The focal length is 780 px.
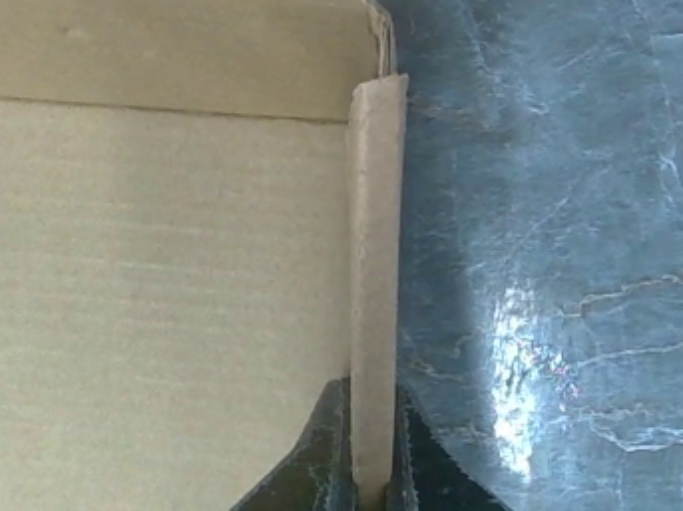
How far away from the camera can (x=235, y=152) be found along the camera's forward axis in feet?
0.521

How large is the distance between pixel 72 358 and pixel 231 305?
34mm

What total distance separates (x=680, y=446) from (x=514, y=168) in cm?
6.6

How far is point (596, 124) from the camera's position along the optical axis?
15.2 centimetres

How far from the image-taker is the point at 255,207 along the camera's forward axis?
0.520ft

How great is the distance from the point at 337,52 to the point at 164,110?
0.037m

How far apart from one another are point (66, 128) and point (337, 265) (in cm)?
6.1

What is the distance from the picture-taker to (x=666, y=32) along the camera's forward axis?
150mm

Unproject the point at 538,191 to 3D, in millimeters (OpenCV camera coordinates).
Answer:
(39, -13, 153)

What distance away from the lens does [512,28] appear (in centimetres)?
15.2

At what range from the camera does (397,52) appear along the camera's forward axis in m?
0.153

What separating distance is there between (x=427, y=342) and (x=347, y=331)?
0.016 meters

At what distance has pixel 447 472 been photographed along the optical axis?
9.7 centimetres

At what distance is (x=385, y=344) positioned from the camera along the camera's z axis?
0.368ft

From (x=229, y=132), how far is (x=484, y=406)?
76 mm

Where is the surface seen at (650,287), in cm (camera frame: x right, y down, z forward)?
(6.2, 0.6, 15.2)

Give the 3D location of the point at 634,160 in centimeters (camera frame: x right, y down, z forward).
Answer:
(5.8, -1.9, 15.2)

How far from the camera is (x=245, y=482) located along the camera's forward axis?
0.159 meters
